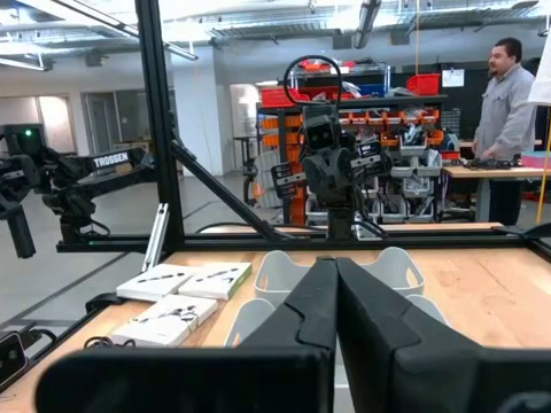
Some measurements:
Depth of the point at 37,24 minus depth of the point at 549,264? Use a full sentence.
Compared with the point at 549,264, the point at 37,24 is farther from the lens by 3.95 m.
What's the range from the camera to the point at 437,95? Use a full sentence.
In this image, the depth of the point at 437,95 is roughly 2.19 m.
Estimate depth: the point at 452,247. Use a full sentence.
Seen from the camera, the point at 452,247 lies at a depth of 0.72 m.
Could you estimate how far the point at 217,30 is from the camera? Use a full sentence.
The point at 217,30 has a depth from the camera of 4.97 m.
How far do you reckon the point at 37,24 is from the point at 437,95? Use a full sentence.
The Euclidean distance from the point at 37,24 to the point at 437,95 measures 4.74 m.
